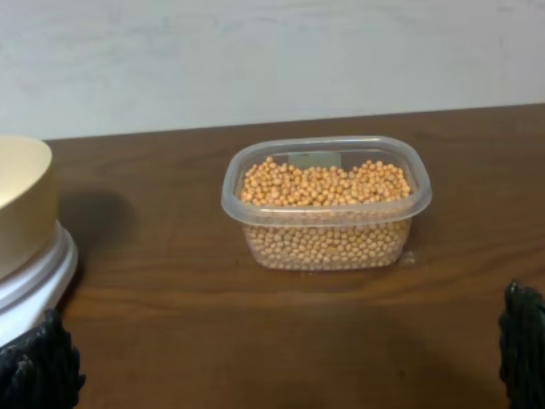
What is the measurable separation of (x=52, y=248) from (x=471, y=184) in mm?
398

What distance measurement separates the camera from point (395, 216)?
0.981ft

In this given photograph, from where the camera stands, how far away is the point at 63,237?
0.374 m

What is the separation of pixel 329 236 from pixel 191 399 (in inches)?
5.64

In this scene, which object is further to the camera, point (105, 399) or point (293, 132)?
point (293, 132)

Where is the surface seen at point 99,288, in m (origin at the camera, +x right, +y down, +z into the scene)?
(-0.144, 0.070, 0.362)

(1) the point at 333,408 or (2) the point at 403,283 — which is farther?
(2) the point at 403,283

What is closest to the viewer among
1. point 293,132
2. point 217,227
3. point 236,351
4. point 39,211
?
point 236,351

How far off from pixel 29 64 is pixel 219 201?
34.6 cm

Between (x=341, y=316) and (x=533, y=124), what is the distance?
40.3cm

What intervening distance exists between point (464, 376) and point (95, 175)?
17.69 inches

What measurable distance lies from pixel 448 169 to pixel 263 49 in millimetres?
274

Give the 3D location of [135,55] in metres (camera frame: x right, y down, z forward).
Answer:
(-0.180, -0.196, 0.560)

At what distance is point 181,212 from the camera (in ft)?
1.465

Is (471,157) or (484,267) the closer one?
(484,267)

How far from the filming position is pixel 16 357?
81mm

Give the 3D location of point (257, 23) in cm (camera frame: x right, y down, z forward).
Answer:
(-1.9, -22.8, 53.6)

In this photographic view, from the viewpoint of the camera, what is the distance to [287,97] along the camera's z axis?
588mm

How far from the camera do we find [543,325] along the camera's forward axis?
7.9 centimetres

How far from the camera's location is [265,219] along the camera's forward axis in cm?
30.9

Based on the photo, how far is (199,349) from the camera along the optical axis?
0.303m

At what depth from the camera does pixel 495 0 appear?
0.517 m

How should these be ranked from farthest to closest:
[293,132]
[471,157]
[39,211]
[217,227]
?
1. [293,132]
2. [471,157]
3. [217,227]
4. [39,211]
